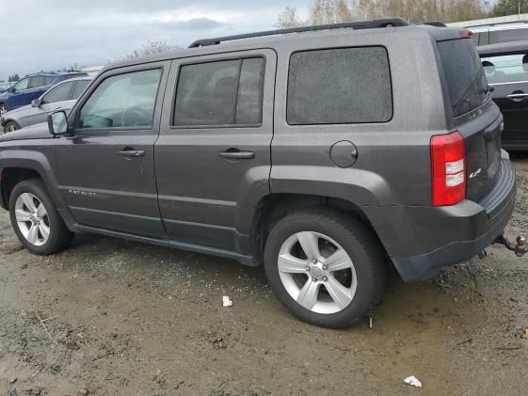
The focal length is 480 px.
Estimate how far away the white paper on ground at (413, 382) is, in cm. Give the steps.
Opposite edges: (403, 379), (422, 385)
True size ≈ 10.5 cm
Size in pixels = √((422 - 403)² + (385 - 379)²) = 20 px
Depth = focal length × true size / size in pixels = 480 × 10.5 / 20 = 252.0 cm
